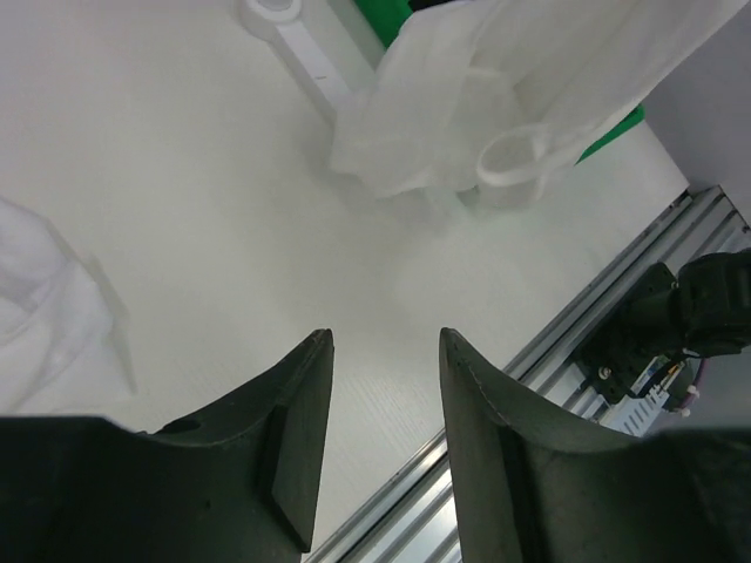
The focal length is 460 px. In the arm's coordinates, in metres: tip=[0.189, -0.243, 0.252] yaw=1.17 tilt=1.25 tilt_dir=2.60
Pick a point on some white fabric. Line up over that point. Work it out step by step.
White fabric: at (61, 364)
Going straight down, the gripper lands at: (270, 403)
Gap right in the image: about -0.138 m
Gap up in the image: about 0.015 m
Image right, in the arm's axes = (cos(yaw), sin(yaw)) = (cos(1.17), sin(1.17)) = (0.390, 0.921)
Image up, in the arm's axes = (-sin(yaw), cos(yaw)) = (-0.921, 0.390)
Move = gap right * image right + gap up * image up = -0.138 * (0.390, 0.921) + 0.015 * (-0.921, 0.390) = (-0.068, -0.121) m
Goal = tip + move = (0.189, -0.243) + (-0.068, -0.121) = (0.121, -0.364) m
Length of the move = sqrt((-0.068)^2 + (-0.121)^2) = 0.139 m
Lined up already (within 0.02 m)? 0.139 >= 0.02, so no
